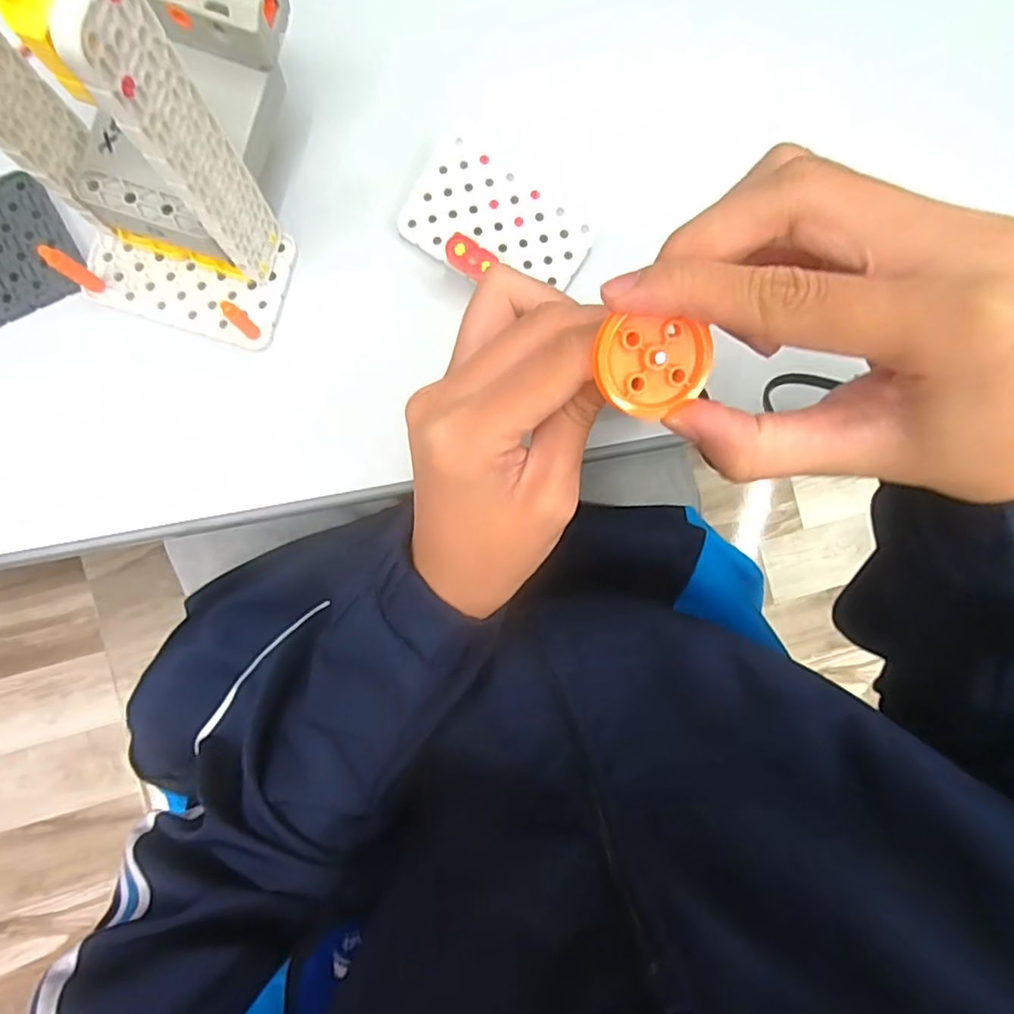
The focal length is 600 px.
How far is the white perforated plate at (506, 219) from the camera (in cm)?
25.5
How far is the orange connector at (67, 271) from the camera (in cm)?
22.5
